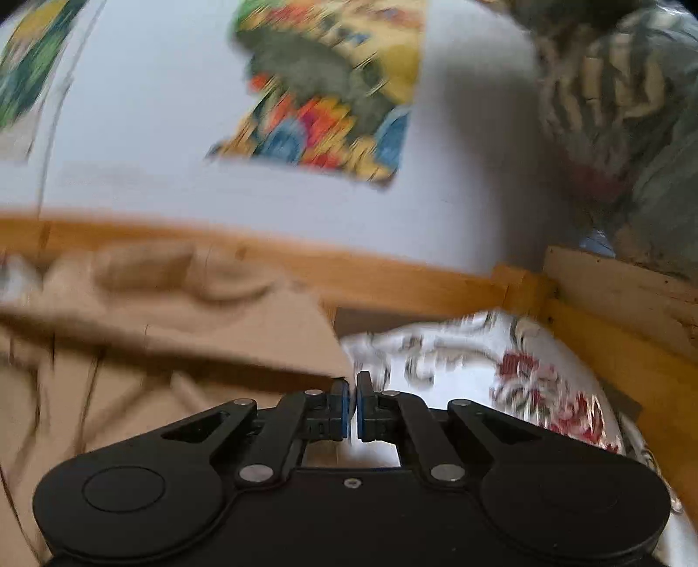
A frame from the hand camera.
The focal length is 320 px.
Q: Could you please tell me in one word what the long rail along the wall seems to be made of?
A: Wood
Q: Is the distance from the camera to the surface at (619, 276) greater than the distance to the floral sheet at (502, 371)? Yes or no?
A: yes
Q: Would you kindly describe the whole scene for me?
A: A black gripper is in front of a wooden frame, with a beige cloth on the left and white fabric with a red floral pattern on the right. Colorful pictures hang on the pale wall behind, one of them showing a gray animal. A plastic bag with things inside is at the upper right.
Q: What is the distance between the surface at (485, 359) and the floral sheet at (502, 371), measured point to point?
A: 1.8 centimeters
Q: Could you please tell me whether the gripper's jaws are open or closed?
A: Nearly or fully closed
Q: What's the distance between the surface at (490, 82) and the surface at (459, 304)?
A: 33.7 centimeters
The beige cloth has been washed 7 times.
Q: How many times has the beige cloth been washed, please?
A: The beige cloth has been washed 7 times.
